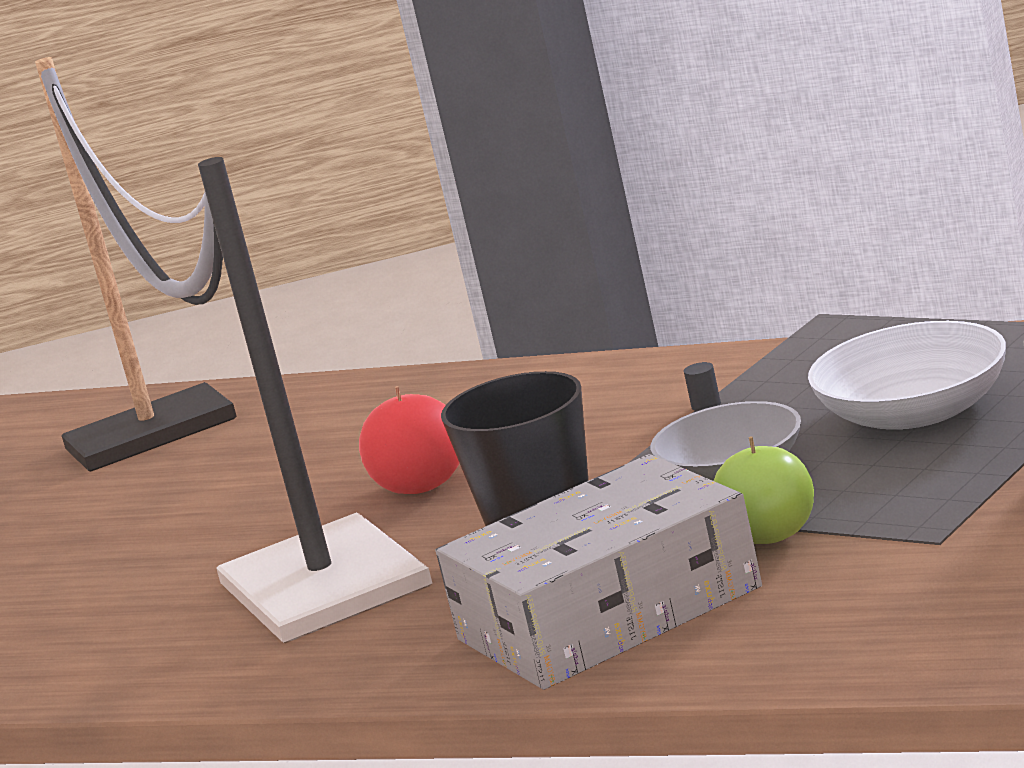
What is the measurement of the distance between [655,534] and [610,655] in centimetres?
7.5

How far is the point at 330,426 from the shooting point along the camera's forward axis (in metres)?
2.134

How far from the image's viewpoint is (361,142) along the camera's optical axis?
5.370 m

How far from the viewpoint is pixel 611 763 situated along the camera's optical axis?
11.323 ft

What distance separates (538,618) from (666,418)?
38.1 cm

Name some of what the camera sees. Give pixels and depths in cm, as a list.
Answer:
- cup (519,440): 178.8 cm
- cap (702,386): 199.0 cm

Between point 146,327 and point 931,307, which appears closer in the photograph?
point 931,307

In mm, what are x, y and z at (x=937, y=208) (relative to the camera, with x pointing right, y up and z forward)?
(555, 229, 3791)

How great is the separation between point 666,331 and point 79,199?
1.952 meters

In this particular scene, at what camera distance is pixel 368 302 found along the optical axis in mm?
5238

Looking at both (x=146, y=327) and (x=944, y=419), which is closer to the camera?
(x=944, y=419)

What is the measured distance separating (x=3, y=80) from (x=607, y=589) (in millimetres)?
3784

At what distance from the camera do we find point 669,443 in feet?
6.259

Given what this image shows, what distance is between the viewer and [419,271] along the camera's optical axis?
5.338 m

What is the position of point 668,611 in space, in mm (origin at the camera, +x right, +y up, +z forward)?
(91, -133, 1696)

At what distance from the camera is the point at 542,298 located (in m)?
3.870

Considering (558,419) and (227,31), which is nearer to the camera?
(558,419)

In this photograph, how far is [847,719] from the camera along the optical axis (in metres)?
1.567
